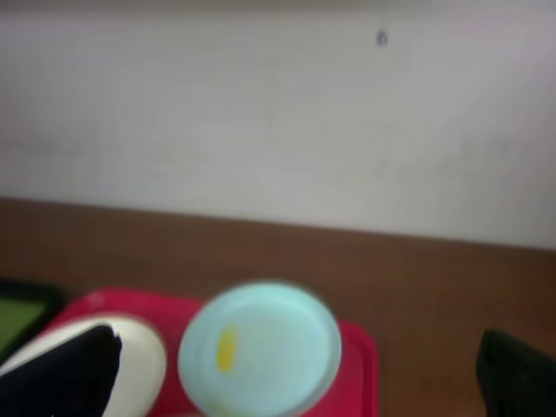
is there a pale wall here
True or false?

true

Point to a white plate.

x=143, y=359

